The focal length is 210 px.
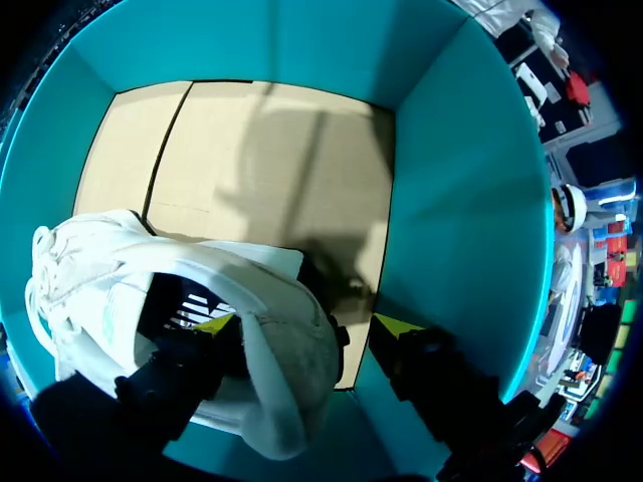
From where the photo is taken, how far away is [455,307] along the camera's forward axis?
0.080m

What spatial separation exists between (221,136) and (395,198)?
0.156 meters

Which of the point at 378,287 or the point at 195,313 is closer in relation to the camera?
the point at 195,313

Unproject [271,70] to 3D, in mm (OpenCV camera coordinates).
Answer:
(-37, -150, 144)

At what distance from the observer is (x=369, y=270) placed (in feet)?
0.545

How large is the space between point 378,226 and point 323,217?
4.7 centimetres

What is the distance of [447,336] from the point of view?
7.9cm

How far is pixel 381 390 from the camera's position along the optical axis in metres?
0.118

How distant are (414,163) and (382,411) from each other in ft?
0.595

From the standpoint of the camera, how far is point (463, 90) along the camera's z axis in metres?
0.077

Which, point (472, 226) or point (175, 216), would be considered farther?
point (175, 216)

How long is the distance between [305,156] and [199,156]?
0.091 metres

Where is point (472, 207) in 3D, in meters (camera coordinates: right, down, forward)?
(0.076, -0.015, 0.079)

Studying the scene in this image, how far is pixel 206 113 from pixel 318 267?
0.172 metres

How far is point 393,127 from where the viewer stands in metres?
0.174

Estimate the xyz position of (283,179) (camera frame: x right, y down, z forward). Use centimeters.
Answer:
(-2.3, -4.6, 16.0)

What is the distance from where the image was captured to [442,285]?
9.4cm

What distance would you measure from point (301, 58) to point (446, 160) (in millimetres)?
137

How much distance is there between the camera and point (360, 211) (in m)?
0.167

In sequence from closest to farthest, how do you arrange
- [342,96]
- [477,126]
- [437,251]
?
[477,126] < [437,251] < [342,96]

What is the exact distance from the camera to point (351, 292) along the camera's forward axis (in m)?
0.163

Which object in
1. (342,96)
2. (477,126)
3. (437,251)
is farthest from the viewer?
(342,96)
